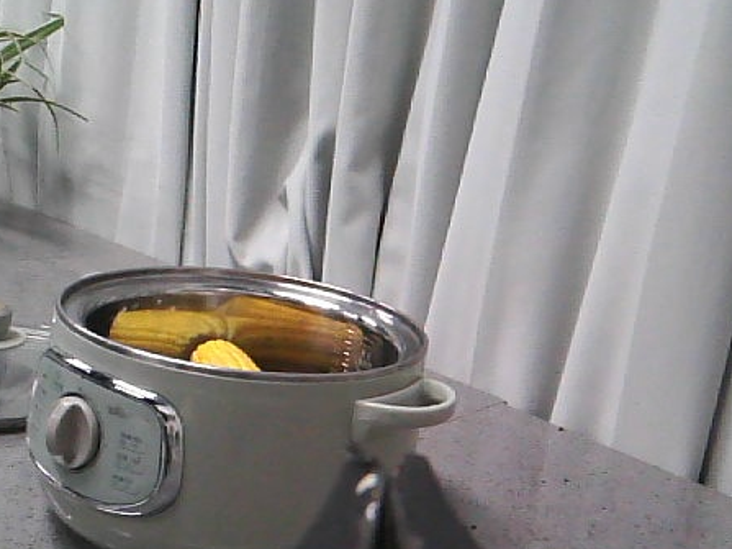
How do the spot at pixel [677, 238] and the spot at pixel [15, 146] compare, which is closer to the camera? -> the spot at pixel [677, 238]
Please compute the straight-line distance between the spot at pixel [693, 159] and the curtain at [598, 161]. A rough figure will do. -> About 5 in apart.
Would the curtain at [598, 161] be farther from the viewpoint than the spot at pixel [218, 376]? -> Yep.
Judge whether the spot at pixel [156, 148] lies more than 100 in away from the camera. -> Nope.
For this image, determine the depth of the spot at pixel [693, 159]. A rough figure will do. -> Roughly 27 in from the viewpoint.
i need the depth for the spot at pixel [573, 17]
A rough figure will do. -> Around 30 in.
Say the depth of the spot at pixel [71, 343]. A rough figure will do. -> The spot at pixel [71, 343] sits about 17 in away.
